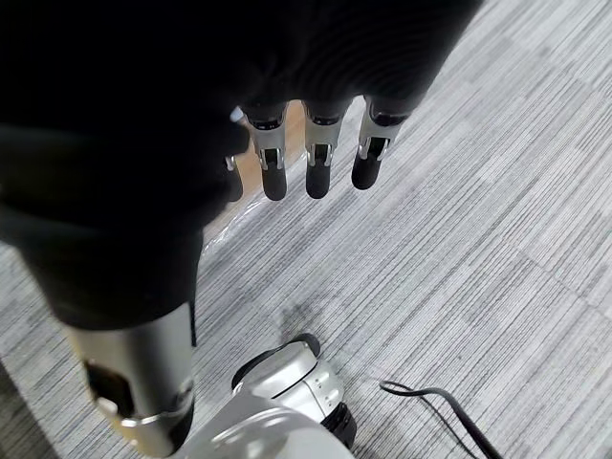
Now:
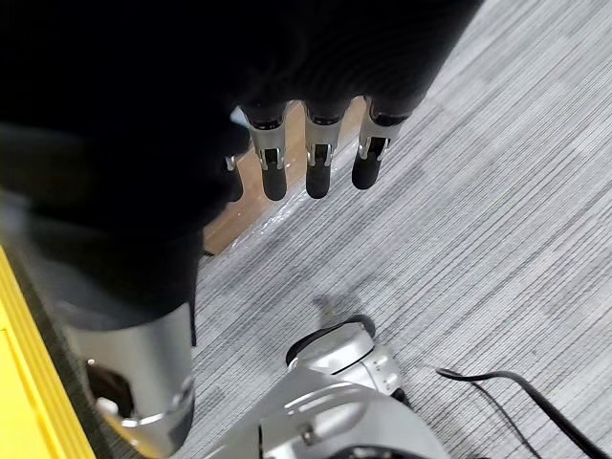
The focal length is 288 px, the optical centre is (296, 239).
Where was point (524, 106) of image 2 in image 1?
[438, 141]
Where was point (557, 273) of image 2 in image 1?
[472, 285]
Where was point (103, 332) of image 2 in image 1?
on the gripper
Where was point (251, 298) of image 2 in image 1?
hidden
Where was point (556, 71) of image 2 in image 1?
[462, 111]
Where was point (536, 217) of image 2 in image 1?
[453, 236]
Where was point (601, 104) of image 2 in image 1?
[500, 140]
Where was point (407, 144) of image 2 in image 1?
[343, 171]
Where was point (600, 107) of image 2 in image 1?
[498, 142]
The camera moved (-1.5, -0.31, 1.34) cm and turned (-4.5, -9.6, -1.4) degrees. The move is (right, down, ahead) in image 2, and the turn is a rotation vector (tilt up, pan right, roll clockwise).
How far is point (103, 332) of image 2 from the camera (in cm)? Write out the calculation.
In image 1: it moves with the camera, so can't triangulate
Depth by eye ≈ 6.4 cm
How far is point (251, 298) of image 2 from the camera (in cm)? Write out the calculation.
In image 1: hidden, so can't triangulate
Depth by eye ≈ 58.8 cm
